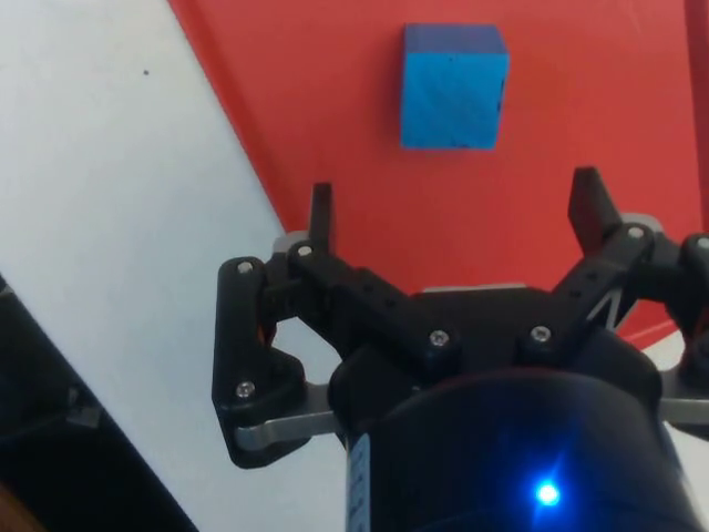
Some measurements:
How much jaw opening does the blue cube require?
A. 5 cm
B. 9 cm
C. 3 cm
D. 18 cm

A

Estimate the distance from the camera to the blue cube.
A. 32 cm
B. 56 cm

A

Where along the depth axis is the red tray, counting from the camera?
A. 39 cm
B. 22 cm

A

